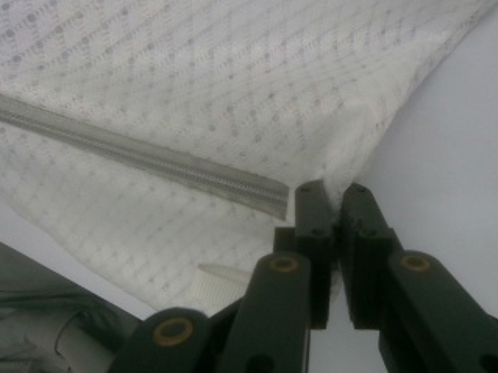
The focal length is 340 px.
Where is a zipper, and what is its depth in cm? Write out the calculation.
Position in the image: (124, 158)
Edges: (122, 163), (131, 138)
Size in pixels = √((131 − 122)² + (163 − 138)²) = 27 px
True size ≈ 1.1 cm
Distance = focal length × true size ÷ size in pixels = 340 × 1.1 ÷ 27 = 13.9 cm
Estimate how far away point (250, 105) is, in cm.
11.7
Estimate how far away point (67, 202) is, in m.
0.153
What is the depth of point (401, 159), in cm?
14.5
